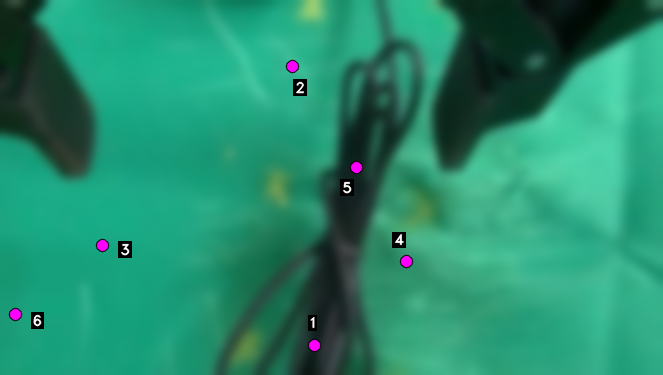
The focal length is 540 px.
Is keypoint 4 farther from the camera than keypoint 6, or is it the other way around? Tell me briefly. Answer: Keypoint 6, it's more distant.
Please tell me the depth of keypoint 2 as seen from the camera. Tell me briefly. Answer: 8.7 in.
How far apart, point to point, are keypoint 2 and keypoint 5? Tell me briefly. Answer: My estimate is 2.8 in.
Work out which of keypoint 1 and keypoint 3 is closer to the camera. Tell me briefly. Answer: Keypoint 1.
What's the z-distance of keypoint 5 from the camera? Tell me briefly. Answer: Somewhere near 6.7 in.
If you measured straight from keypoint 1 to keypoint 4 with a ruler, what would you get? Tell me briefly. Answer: It's about 1.7 in.
